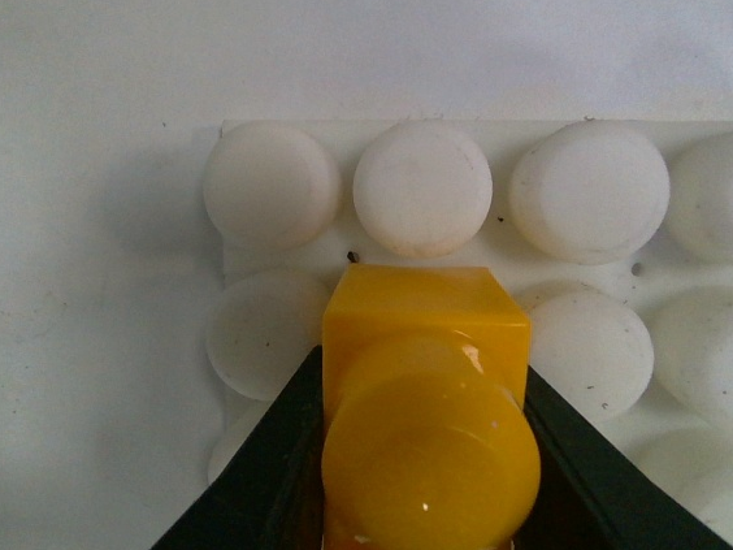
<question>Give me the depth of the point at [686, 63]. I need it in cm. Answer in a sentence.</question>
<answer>Seen from the camera, the point at [686, 63] lies at a depth of 11.0 centimeters.</answer>
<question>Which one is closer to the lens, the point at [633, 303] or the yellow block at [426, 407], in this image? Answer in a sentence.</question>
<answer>Out of the point at [633, 303] and the yellow block at [426, 407], closest to the camera is the yellow block at [426, 407].</answer>
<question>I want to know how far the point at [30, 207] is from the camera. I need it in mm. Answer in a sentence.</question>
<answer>The range from the camera to the point at [30, 207] is 136 millimeters.</answer>
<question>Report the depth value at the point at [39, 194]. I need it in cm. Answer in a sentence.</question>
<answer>In this image, the depth of the point at [39, 194] is roughly 13.6 centimeters.</answer>
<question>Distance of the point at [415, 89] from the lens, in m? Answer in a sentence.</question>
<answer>The z-distance from the camera to the point at [415, 89] is 0.118 meters.</answer>
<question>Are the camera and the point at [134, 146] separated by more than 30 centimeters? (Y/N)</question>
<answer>N</answer>
